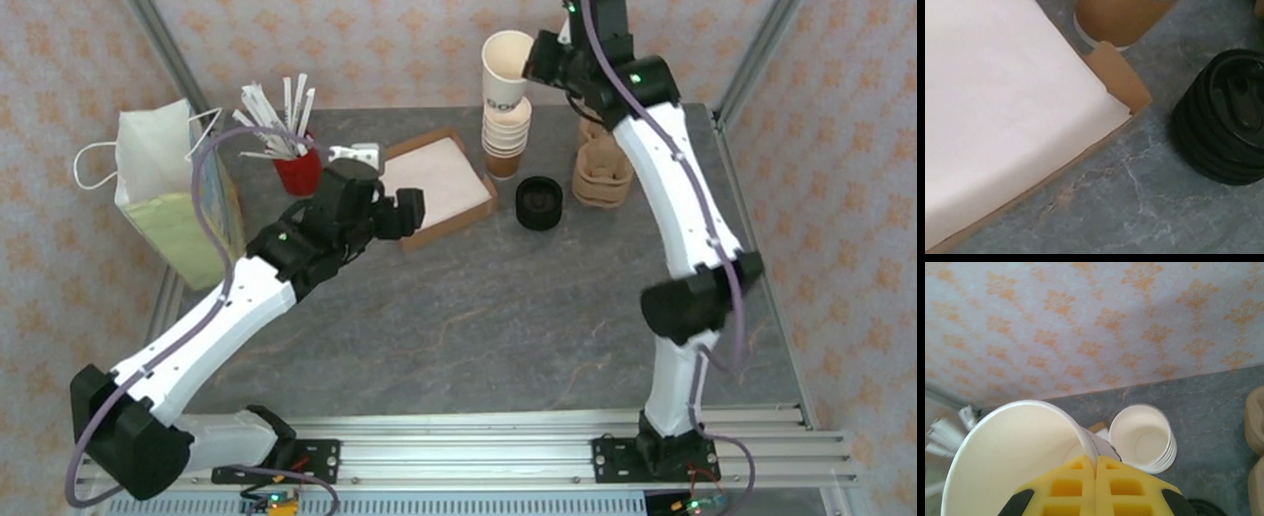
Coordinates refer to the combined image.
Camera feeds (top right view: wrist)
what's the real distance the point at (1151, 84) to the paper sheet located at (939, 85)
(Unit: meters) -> The distance is about 0.198 m.
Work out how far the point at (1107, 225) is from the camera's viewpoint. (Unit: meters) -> Somewhere near 0.385 m.
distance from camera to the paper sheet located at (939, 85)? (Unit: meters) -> The camera is 0.347 m from the paper sheet located at (939, 85).
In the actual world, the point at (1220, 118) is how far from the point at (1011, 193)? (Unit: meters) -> Estimated: 0.160 m.
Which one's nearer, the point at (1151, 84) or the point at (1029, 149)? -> Closer: the point at (1029, 149)
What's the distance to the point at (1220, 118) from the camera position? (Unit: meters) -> That's 0.383 m.
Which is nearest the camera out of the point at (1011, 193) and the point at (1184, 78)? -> That's the point at (1011, 193).
